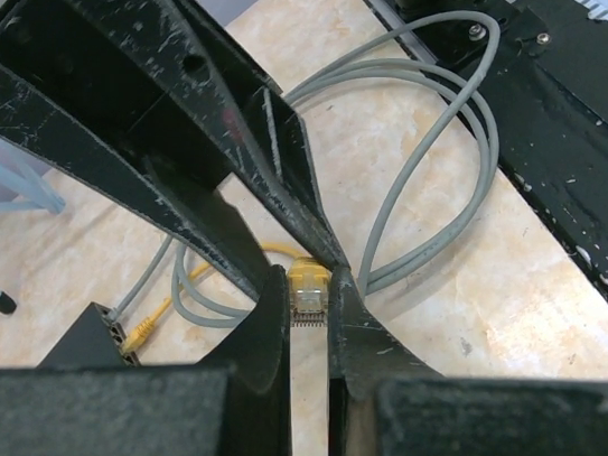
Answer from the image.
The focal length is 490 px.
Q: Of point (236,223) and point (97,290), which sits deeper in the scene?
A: point (97,290)
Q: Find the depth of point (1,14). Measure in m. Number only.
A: 0.140
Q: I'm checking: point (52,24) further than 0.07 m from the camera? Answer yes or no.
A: yes
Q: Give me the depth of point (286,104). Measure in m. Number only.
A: 0.196
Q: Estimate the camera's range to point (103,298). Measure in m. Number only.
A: 0.510
